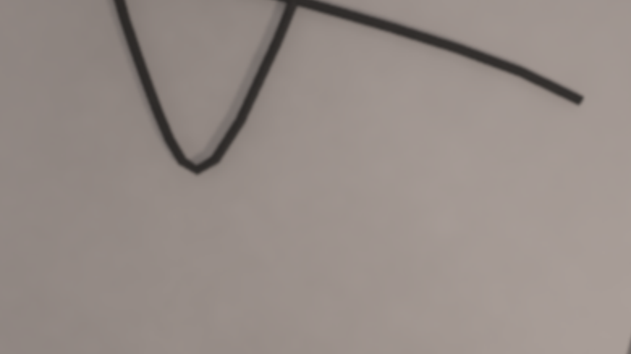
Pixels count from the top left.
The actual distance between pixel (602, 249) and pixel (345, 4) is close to 162 mm.
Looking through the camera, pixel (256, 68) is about 302 mm away.
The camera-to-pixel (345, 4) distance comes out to 298 mm.
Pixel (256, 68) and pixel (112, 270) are 110 mm apart.
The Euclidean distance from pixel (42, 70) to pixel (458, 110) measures 177 mm.
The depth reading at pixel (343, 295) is 317 mm.
